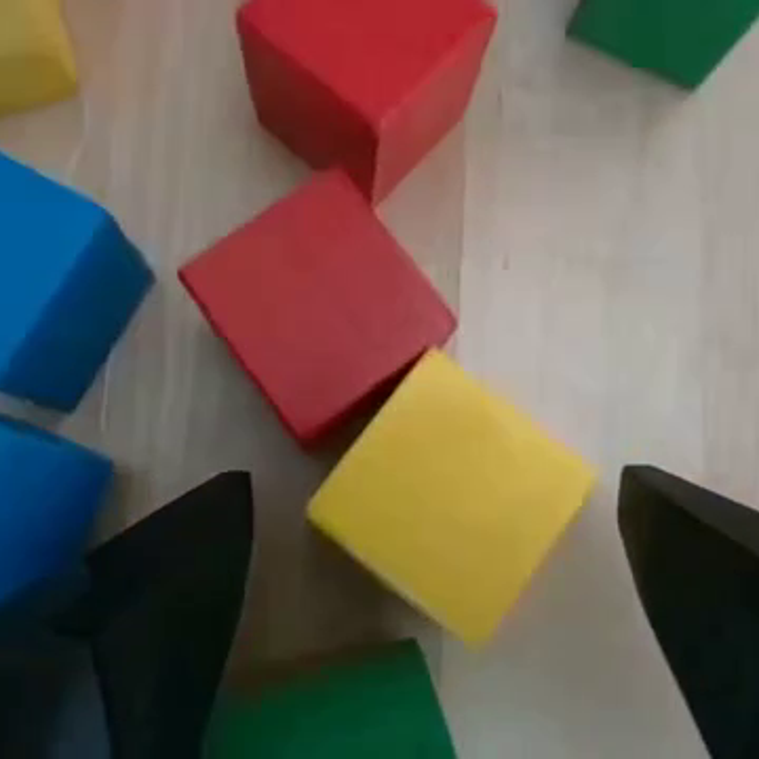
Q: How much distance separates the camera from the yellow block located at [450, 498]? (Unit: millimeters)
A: around 91 mm
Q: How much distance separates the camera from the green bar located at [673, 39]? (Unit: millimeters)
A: around 127 mm
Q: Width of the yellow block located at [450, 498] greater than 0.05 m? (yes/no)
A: no
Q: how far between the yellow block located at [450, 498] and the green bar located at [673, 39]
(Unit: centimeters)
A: around 9.9 cm
